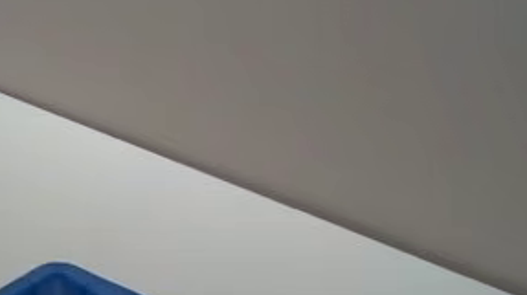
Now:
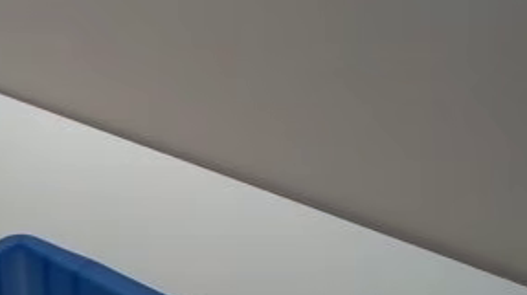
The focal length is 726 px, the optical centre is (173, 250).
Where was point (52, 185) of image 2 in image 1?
[84, 202]
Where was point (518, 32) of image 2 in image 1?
out of view
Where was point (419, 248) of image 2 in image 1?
[466, 277]
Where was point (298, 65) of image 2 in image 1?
[342, 84]
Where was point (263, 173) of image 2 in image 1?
[301, 193]
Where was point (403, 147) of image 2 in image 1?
[451, 172]
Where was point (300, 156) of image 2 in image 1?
[341, 177]
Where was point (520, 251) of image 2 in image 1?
out of view
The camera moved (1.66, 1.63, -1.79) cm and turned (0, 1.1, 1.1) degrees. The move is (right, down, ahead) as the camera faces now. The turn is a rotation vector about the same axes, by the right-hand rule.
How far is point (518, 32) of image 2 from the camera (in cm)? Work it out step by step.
In image 1: out of view, so can't triangulate
Depth by eye ≈ 44.6 cm
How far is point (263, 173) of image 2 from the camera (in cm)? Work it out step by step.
In image 1: (301, 193)
Lens distortion: small
Corrected for the turn = (301, 193) rotated by (0, -1.1, -1.1) degrees = (286, 191)
Shift in x = 286 - 263 = 23 px
Pixels from centre = 286 - 173 = 113 px
Depth = (focal length · move right - pixels from centre · move ahead) / shift = (726 · 1.66 - 113 · (-1.79)) / 23 = (1205.16 - (-202.27)) / 23 = 1407.43 / 23 = 61.2 cm
